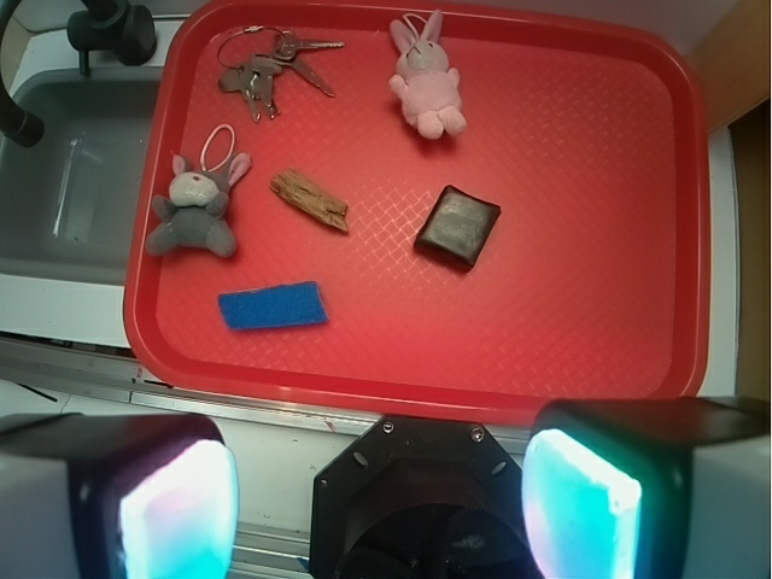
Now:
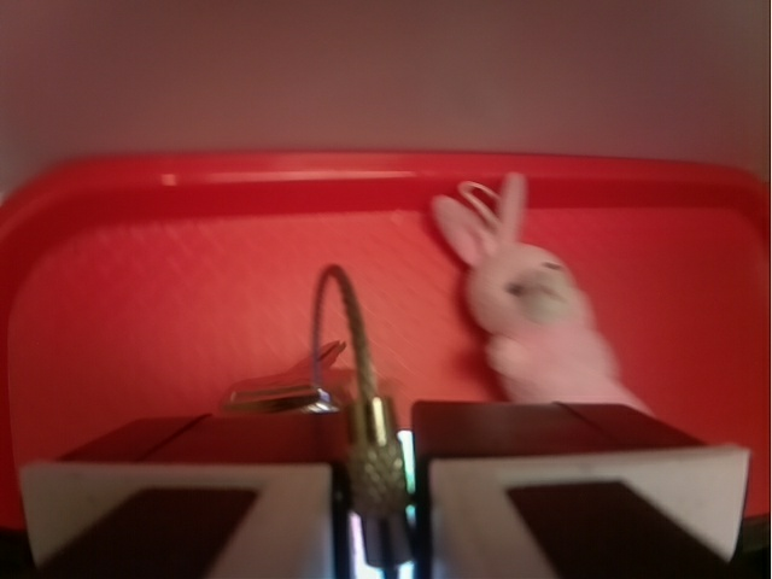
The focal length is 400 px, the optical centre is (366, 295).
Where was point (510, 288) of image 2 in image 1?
[406, 54]
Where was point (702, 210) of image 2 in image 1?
[604, 56]
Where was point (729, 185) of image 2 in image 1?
[629, 39]
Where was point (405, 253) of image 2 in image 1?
[372, 50]
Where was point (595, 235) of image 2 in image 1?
[499, 57]
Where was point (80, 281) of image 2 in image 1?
[217, 45]
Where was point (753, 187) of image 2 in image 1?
[658, 45]
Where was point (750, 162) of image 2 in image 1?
[660, 27]
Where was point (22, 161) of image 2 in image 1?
out of view
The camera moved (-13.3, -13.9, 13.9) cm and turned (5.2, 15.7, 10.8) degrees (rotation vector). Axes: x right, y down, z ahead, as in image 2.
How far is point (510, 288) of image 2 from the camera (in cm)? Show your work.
In image 1: (406, 54)
Lens distortion: small
Without the rotation = (406, 54) rotated by (-5.2, -15.7, -10.8) degrees = (255, 103)
Shift in x = 255 - 510 = -255 px
Pixels from centre = 255 - 366 = -111 px
Depth = (focal length · move right - pixels from centre · move ahead) / shift = (400 · (-13.3) - (-111) · 13.9) / (-255) = (-5320 - (-1542.9)) / (-255) = -3777.1 / (-255) = 14.8 cm
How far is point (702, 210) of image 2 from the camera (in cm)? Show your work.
In image 1: (604, 56)
Lens distortion: too large to triangulate
Depth by eye ≈ 21.9 cm
